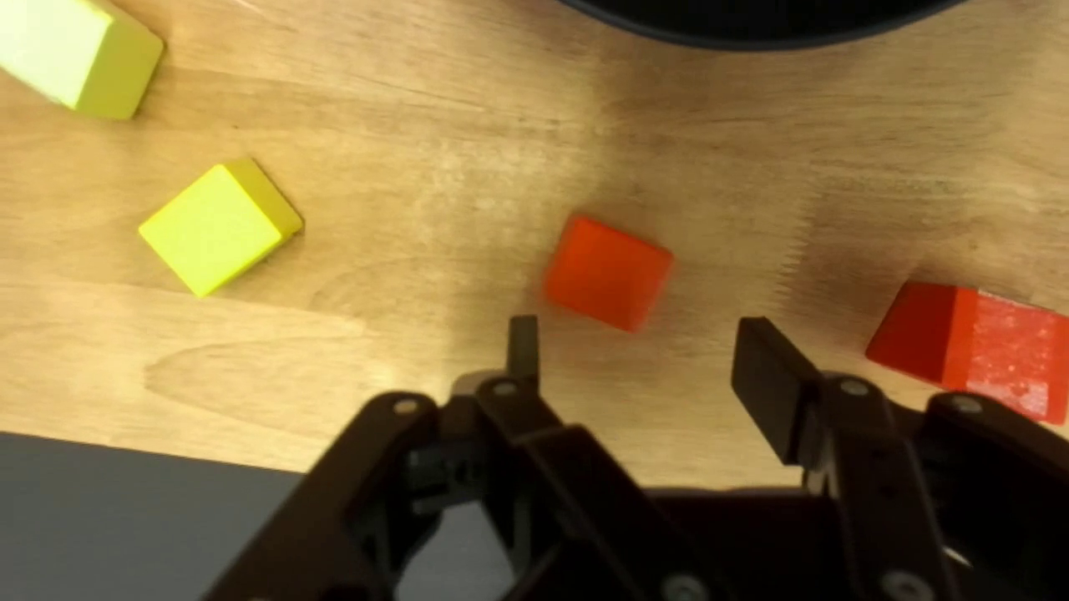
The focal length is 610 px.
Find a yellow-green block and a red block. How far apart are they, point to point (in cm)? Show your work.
Yellow-green block: pixel (228, 219), depth ~ 18.4 cm
Red block: pixel (606, 274), depth ~ 19.5 cm
Offset in the image plane ~ 11.6 cm
Depth offset = 19.5 - 18.4 = 1.1 cm
Straight-line distance = sqrt(offset in the image plane**2 + depth offset**2) = sqrt(11.6**2 + 1.1**2) = 11.7 cm
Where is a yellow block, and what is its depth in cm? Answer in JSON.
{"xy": [79, 51], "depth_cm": 16.1}
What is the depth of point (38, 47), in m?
0.161
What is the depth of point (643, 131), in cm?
19.0
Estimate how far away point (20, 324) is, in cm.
22.4
